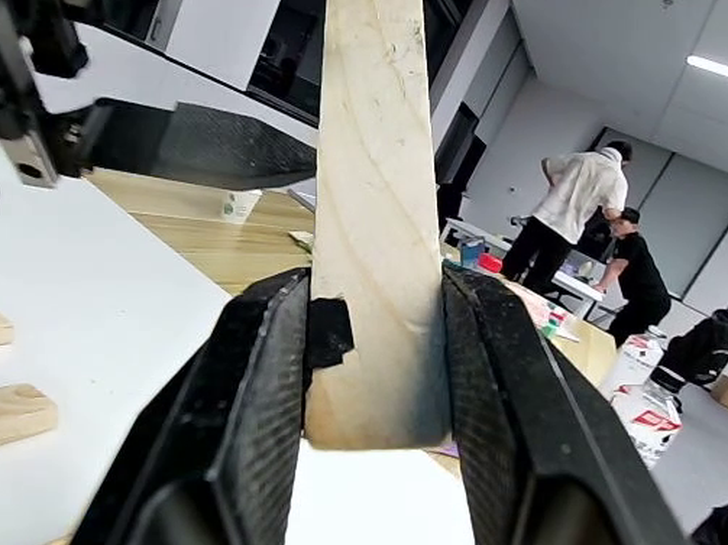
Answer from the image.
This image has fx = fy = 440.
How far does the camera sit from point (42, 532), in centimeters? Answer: Roughly 25.9 cm from the viewpoint.
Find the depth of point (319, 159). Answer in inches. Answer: The depth is 4.1 in.
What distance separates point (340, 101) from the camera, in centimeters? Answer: 10.8 cm.
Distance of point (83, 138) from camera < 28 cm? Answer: yes
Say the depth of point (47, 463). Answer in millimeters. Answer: 299 mm from the camera.
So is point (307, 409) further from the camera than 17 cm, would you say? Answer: no
